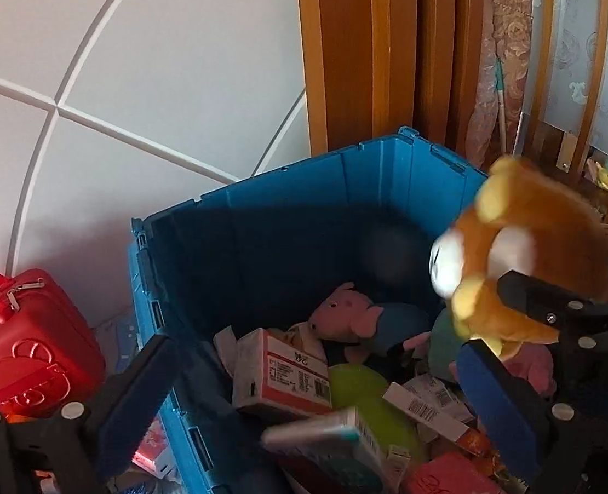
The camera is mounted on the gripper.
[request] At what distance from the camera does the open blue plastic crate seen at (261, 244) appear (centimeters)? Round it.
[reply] 46 cm
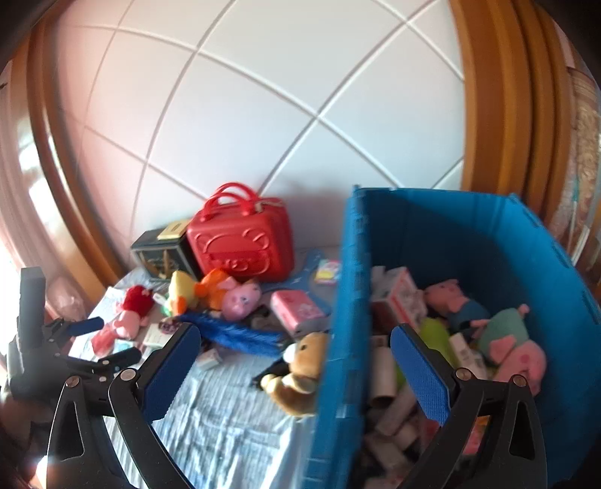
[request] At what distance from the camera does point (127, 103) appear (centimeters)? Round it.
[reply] 50 cm
